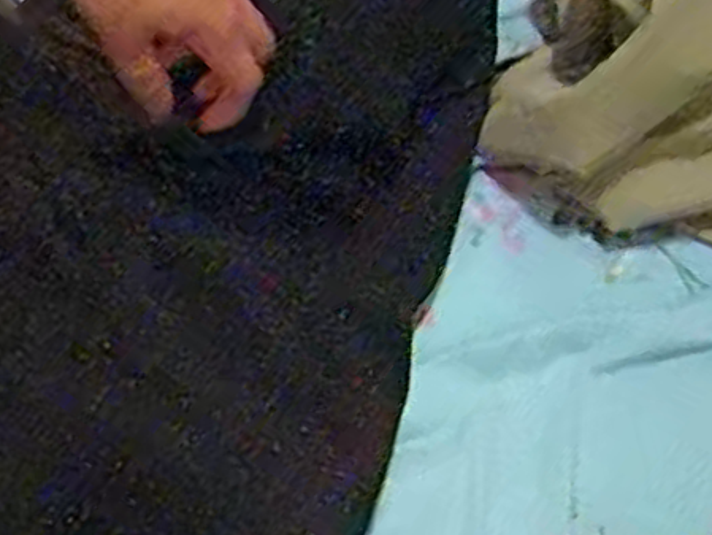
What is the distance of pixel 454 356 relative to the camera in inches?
19.46

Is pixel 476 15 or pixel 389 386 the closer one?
pixel 389 386

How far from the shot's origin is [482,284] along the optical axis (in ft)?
1.68

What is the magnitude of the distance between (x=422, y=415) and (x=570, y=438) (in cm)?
6.8

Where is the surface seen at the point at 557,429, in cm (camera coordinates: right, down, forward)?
(9.2, 7.4, 48.0)

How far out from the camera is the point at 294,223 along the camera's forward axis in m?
0.51

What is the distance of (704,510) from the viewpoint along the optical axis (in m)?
0.47

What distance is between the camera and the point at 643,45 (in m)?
0.48

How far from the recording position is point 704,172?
0.49 meters

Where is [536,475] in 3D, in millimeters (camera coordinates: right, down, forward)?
(81, 93, 471)

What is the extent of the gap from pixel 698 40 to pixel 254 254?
22.5 cm

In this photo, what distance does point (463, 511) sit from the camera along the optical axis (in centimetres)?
46.1

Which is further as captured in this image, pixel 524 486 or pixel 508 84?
pixel 508 84

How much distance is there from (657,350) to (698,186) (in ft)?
0.26

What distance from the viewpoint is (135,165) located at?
0.48 meters

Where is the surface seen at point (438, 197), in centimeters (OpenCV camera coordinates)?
(4.1, -3.5, 52.9)

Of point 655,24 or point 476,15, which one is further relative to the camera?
point 476,15

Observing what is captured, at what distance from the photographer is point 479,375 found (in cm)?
49.0

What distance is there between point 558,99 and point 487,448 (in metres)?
0.17

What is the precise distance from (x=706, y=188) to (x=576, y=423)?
127mm

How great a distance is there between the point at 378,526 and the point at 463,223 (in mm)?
161
